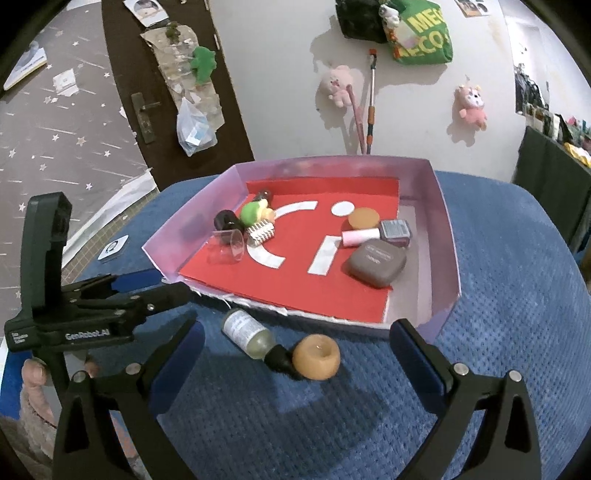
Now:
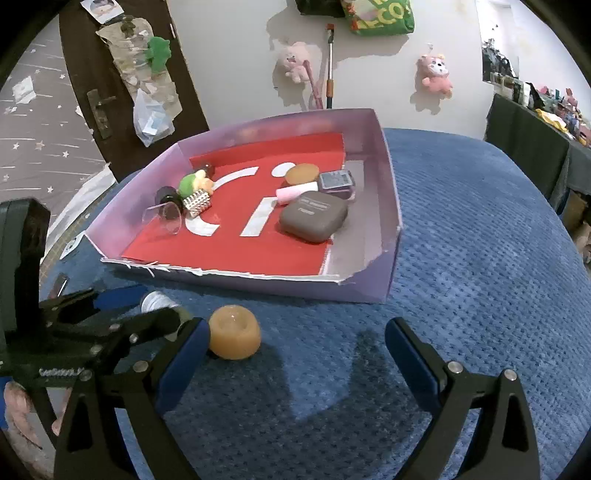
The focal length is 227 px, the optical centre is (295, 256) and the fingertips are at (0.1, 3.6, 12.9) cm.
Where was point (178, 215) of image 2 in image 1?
[240, 241]
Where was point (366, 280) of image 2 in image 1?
[426, 329]
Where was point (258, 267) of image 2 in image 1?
[331, 309]
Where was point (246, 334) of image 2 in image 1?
[329, 360]
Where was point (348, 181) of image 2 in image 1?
[407, 232]
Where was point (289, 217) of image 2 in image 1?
[357, 262]
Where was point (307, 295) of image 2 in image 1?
[372, 334]
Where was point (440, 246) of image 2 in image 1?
[477, 296]
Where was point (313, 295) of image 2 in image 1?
[377, 335]
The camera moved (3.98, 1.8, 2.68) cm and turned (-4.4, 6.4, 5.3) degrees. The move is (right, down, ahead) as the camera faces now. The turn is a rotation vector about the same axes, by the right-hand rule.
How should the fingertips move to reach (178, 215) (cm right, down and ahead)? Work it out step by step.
In image 1: (240, 241)
Lens distortion: too large to triangulate
Estimated depth ≈ 24.3 cm
Right of the camera ≈ -14.2 cm
Down from the camera ≈ -4.9 cm
Offset = (right, down, depth) - fingertips = (-14.2, -4.9, 24.3) - (0.1, 3.6, 12.9) = (-14.3, -8.5, 11.4) cm
Between the fingers? no
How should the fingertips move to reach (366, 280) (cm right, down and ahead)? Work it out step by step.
In image 1: (426, 329)
Lens distortion: too large to triangulate
Estimated depth ≈ 11.7 cm
Right of the camera ≈ 3.8 cm
Down from the camera ≈ 1.3 cm
Offset = (right, down, depth) - fingertips = (3.8, 1.3, 11.7) - (0.1, 3.6, 12.9) = (3.7, -2.3, -1.2) cm
Between the fingers? no
